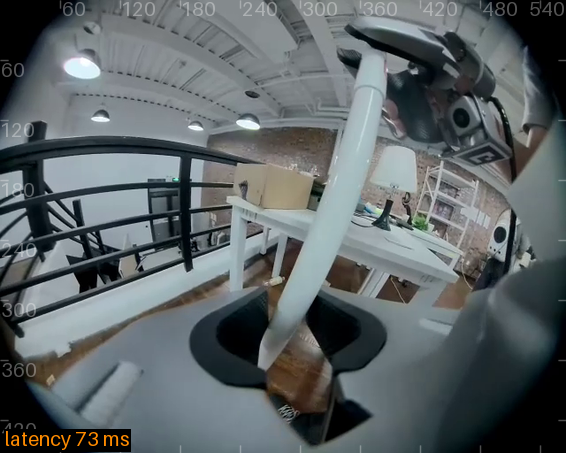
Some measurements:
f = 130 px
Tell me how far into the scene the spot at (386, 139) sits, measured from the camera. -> About 2.24 meters from the camera.
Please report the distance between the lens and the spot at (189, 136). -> That's 4.25 meters.
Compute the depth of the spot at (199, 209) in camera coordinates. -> 0.82 meters or so.
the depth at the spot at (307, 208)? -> Its depth is about 0.57 meters.
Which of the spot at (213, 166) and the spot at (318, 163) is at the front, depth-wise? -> The spot at (318, 163) is nearer.
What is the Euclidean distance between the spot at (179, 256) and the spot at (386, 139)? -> Somewhere around 7.96 meters.
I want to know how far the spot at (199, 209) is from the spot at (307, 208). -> About 0.73 meters.
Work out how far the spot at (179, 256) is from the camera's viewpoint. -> 4.80 meters from the camera.
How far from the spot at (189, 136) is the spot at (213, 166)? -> ~1.70 meters
